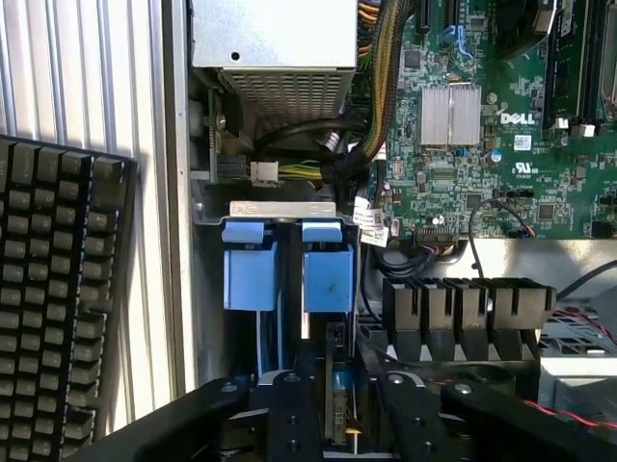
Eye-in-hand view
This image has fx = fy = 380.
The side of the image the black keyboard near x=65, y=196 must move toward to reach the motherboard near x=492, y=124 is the right.
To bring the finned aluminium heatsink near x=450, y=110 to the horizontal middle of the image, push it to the left.
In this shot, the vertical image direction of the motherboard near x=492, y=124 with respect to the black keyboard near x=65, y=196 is up.
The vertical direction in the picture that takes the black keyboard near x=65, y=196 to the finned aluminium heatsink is up.
